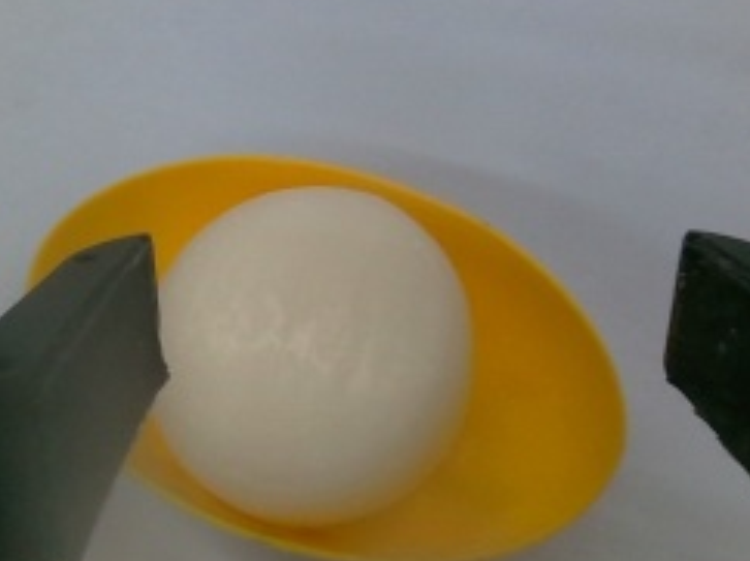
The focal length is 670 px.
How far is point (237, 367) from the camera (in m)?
0.127
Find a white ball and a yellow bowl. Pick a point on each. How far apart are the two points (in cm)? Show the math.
White ball: pixel (314, 299), depth ≈ 13.0 cm
Yellow bowl: pixel (525, 472), depth ≈ 13.8 cm
Difference across the image ≈ 5.6 cm
Depth difference = 13.8 − 13.0 = 0.8 cm
Straight-line distance = √(difference across the image² + depth difference²) = √(5.6² + 0.8²) = 5.7 cm
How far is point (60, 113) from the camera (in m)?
0.247
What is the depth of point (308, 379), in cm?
12.4
